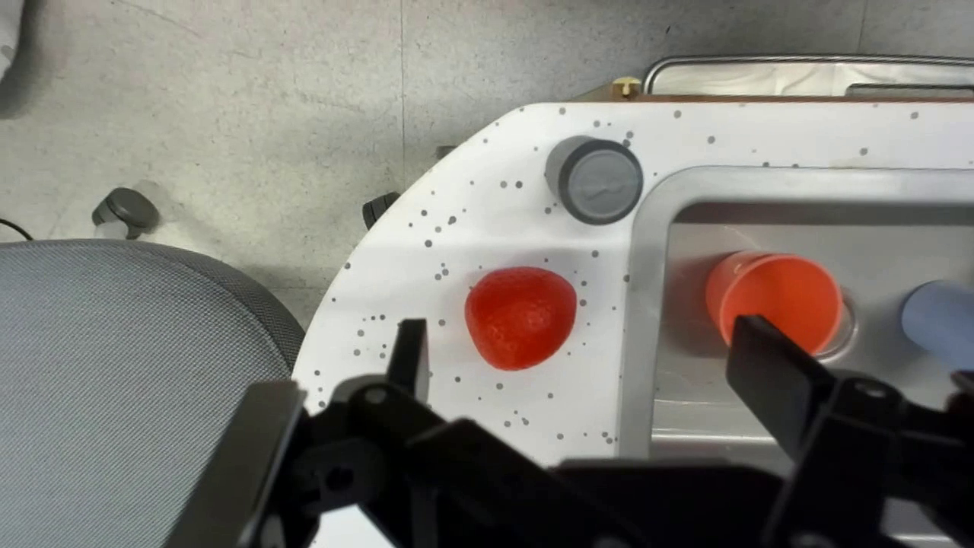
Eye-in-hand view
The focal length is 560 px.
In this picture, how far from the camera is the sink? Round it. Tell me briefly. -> Depth: 0.24 m.
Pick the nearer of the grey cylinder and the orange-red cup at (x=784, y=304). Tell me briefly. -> The grey cylinder.
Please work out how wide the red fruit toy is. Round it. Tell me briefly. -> Around 0.04 m, I'd say.
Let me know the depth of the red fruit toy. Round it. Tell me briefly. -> Looks like 0.21 m.
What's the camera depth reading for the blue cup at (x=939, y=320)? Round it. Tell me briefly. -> It's roughly 0.29 m from the lens.
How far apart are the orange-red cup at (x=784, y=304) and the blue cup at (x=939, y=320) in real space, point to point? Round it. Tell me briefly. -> I'd say 0.08 m.
